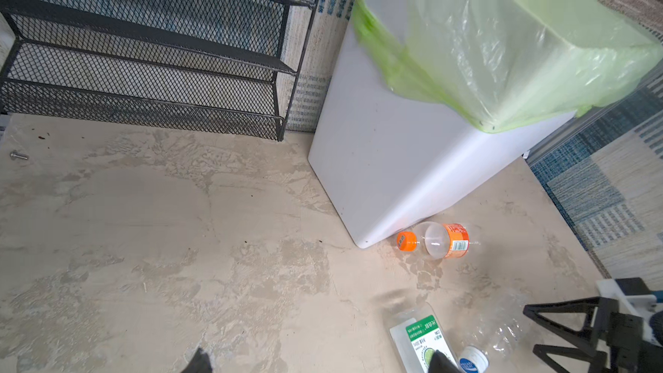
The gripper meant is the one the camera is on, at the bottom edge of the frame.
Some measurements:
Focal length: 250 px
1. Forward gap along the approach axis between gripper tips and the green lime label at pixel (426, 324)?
18.7 cm
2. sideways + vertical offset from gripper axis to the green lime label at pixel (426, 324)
right 14.8 cm, down 18.9 cm
